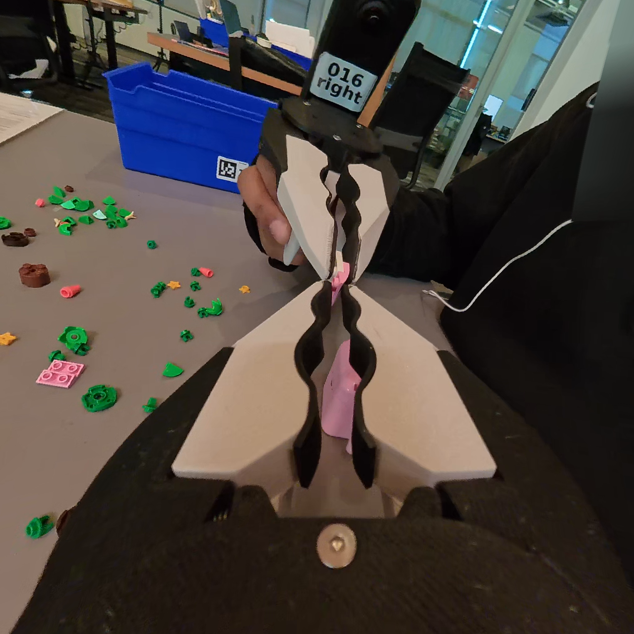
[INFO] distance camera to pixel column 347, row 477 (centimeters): 20.0
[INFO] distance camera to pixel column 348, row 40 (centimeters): 20.1
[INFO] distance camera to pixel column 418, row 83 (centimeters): 155.2
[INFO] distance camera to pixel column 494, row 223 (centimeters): 35.7
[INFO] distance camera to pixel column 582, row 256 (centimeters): 24.6
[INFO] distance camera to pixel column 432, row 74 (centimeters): 154.1
